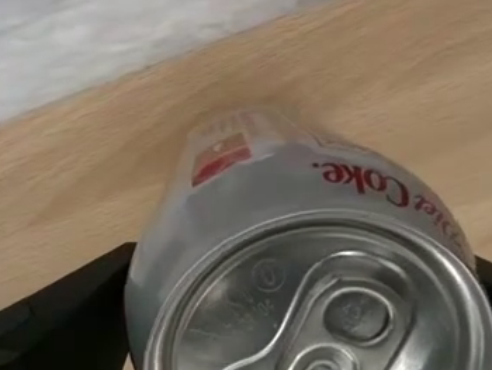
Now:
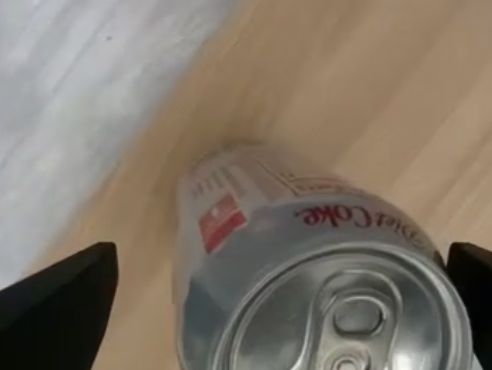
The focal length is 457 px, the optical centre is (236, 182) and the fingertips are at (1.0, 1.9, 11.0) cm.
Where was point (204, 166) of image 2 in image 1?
[225, 113]
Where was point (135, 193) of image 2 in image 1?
[151, 103]
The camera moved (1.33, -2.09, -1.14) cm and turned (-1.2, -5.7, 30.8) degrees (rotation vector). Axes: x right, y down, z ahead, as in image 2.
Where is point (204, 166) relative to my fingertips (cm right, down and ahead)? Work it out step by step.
Match in image 1: (225, 113)
Lens distortion: small
Without the rotation = (225, 113) rotated by (1.2, 5.7, -30.8) degrees = (232, 107)
Shift in y = 107 - 166 = -59 px
Pixels from centre = 107 - 182 = -75 px
Depth = (focal length * move down - pixels from centre * move ahead) / shift = (457 * (-2.09) - (-75) * (-1.14)) / (-59) = (-955.13 - 85.5) / (-59) = -1040.63 / (-59) = 17.6 cm
Right of the camera = (x - centre x) * depth / focal length = (204 - 236) * 17.6 / 457 = -1.2 cm
Down from the camera = (y - centre y) * depth / focal length = (166 - 182) * 17.6 / 457 = -0.6 cm
Offset = (right, down, depth) - fingertips = (-1.2, -0.6, 17.6) - (1.0, 1.9, 11.0) = (-2.2, -2.5, 6.6) cm
Is that point where the fingertips would close? no
